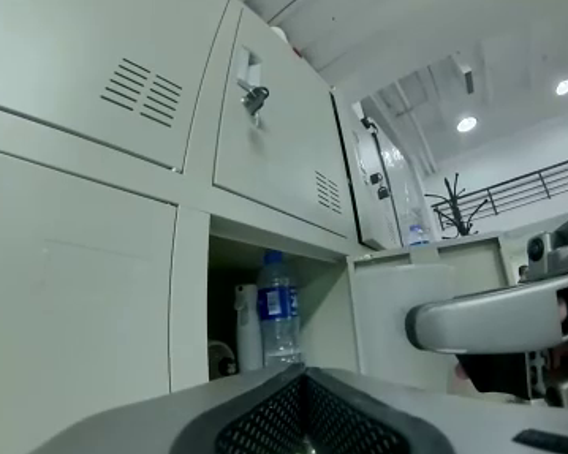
the point at (320, 40)/the point at (505, 111) farther from lens - the point at (505, 111)
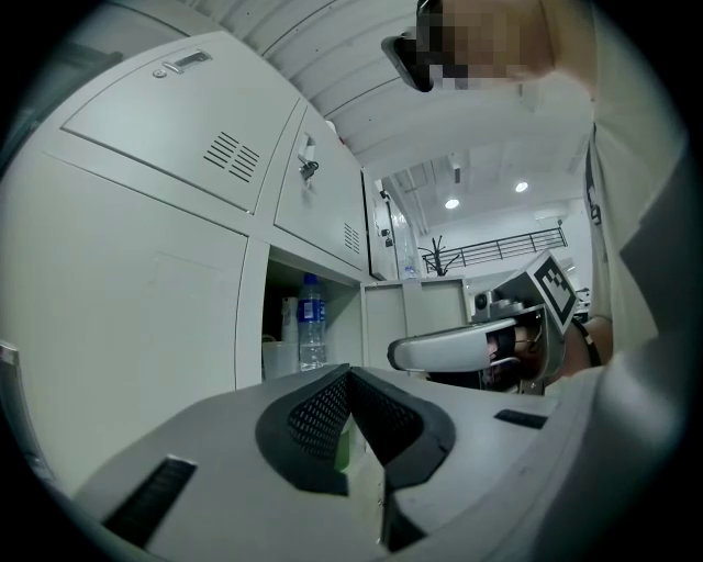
the point at (442, 269)/the point at (475, 183) farther from lens - the point at (475, 183)
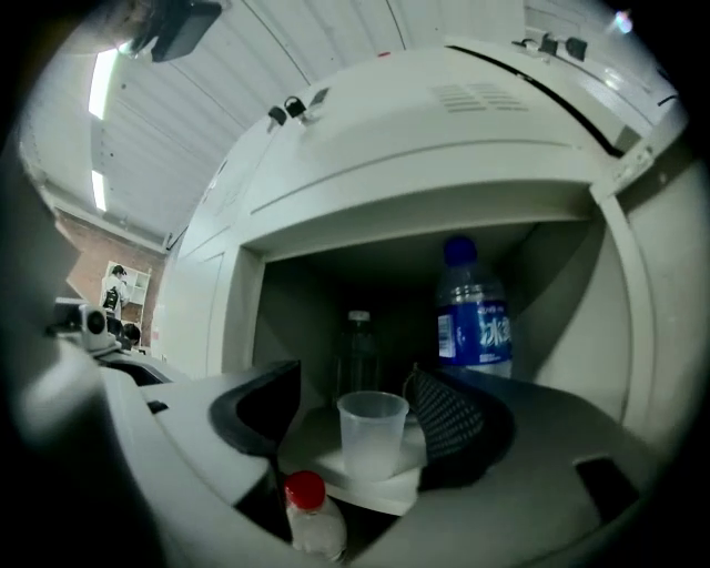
the open locker @ (443, 166)/the point at (363, 256) farther from lens - the point at (363, 256)
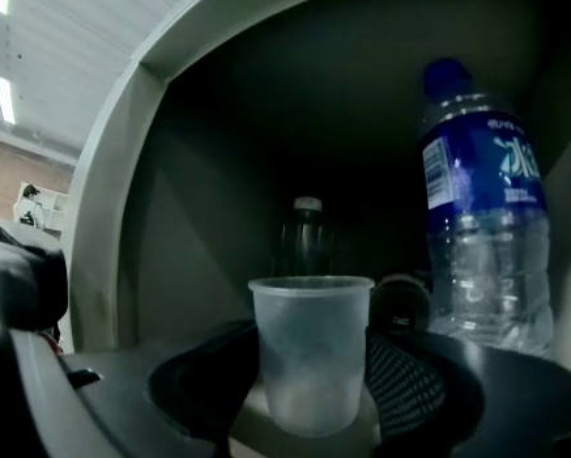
the point at (471, 202)/the point at (378, 145) farther from lens - the point at (378, 145)
